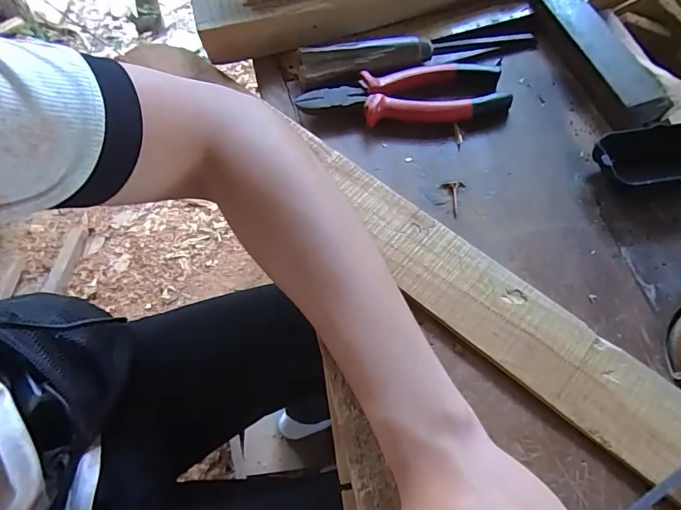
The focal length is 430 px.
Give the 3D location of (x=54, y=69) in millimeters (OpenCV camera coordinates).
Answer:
(-150, -98, 242)

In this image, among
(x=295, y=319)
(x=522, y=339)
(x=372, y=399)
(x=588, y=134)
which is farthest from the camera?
(x=295, y=319)

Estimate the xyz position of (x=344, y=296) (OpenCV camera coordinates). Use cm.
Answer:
(0.3, 2.5, 26.0)

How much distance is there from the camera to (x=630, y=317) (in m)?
0.293

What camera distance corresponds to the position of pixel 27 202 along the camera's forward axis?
255 millimetres

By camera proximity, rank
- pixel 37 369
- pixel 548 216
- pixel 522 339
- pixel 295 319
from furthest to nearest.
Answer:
pixel 295 319, pixel 37 369, pixel 548 216, pixel 522 339

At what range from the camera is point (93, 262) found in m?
1.260

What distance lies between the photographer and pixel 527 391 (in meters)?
0.274

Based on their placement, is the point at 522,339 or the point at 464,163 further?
the point at 464,163

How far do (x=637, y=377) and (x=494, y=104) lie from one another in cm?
24.7

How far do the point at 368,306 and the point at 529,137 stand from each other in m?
0.228

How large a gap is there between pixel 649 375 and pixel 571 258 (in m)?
0.094

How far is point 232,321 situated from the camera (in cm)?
51.0

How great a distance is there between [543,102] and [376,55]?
0.159 m

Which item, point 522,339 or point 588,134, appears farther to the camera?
point 588,134

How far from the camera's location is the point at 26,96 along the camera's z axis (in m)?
0.229

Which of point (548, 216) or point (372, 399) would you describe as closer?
point (372, 399)

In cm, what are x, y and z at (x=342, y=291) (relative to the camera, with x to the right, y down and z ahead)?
(0.2, 2.2, 26.1)

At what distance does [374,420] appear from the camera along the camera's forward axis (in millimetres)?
245

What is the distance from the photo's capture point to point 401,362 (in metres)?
0.252

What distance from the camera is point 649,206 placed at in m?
0.330

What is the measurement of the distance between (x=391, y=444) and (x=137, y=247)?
3.882 ft

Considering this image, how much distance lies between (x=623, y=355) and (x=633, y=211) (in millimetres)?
126
